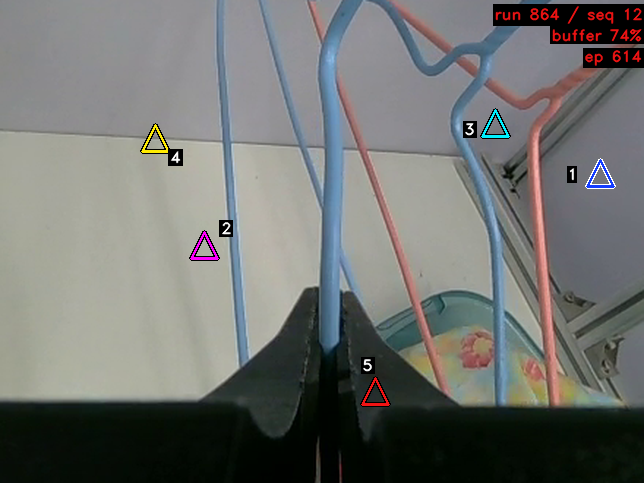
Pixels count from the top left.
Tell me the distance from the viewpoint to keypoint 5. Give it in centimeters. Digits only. 8.4
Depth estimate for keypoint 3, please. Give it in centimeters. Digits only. 85.2
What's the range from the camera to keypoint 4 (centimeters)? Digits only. 68.1
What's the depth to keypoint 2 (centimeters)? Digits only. 62.7
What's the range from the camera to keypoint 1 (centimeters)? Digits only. 82.7
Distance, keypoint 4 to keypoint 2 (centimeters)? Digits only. 15.4
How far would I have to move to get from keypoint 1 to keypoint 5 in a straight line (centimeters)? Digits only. 85.5
